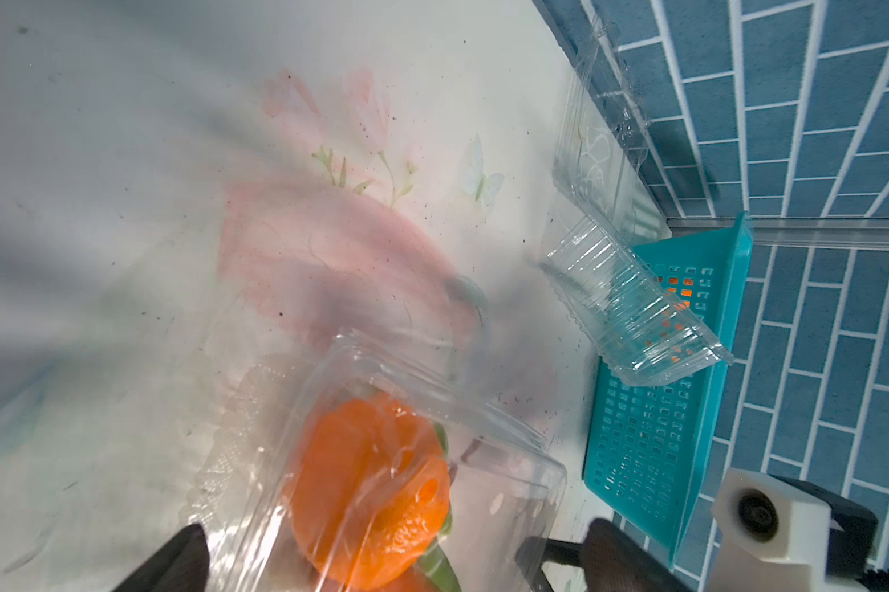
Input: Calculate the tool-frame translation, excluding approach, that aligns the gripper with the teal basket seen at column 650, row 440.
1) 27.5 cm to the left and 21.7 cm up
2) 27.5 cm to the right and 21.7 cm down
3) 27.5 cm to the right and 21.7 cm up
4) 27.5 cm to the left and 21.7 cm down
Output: 2)
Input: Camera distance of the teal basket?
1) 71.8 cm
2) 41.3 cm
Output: 2)
